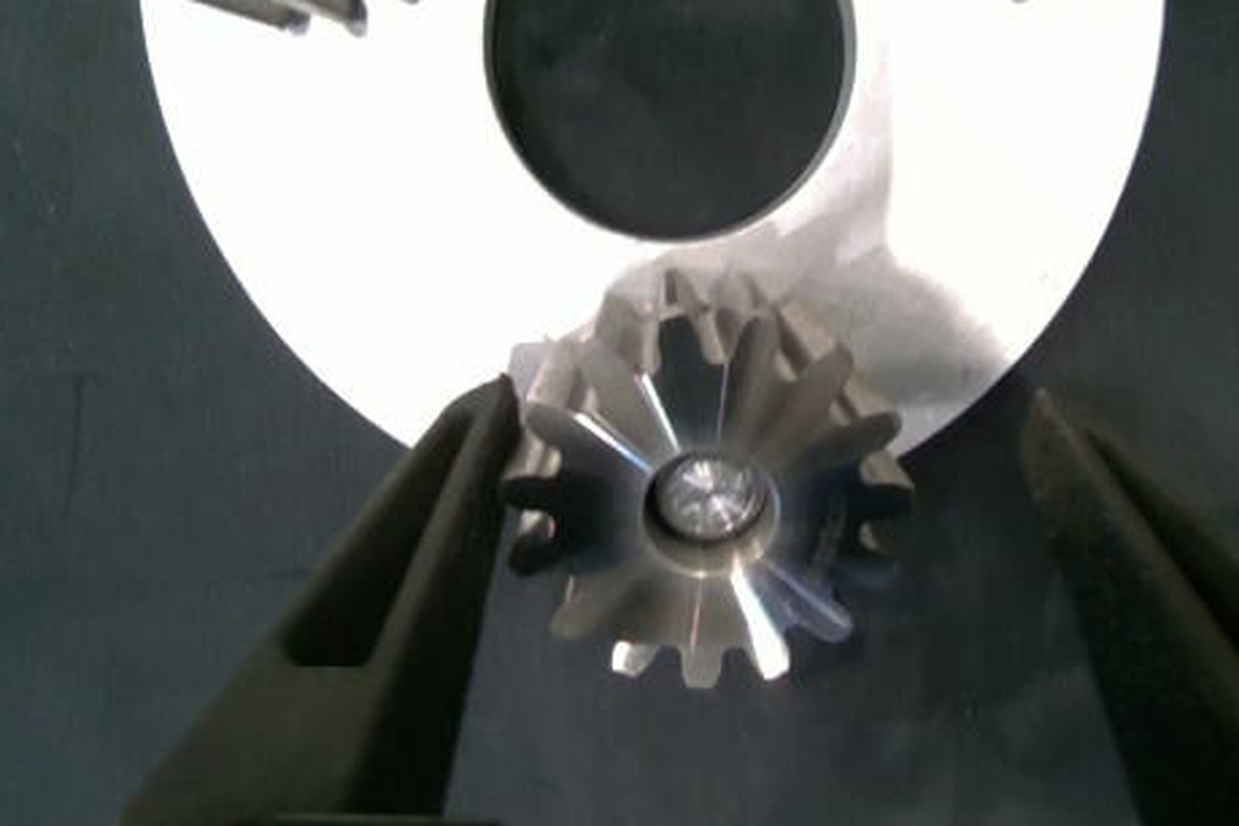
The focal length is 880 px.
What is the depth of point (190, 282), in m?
0.13
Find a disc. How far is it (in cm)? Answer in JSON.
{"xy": [414, 260], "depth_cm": 12.8}
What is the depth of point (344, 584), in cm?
8.9
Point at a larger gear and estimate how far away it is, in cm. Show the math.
Pixel: (703, 481)
Endpoints: (536, 384), (858, 581)
Size in the image = sqrt((858 - 536)^2 + (581 - 384)^2) = 377 px
Real size: about 4.7 cm
Distance from the camera = focal length * real size / size in the image = 880 * 4.7 / 377 = 11.0 cm
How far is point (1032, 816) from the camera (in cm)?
17.9
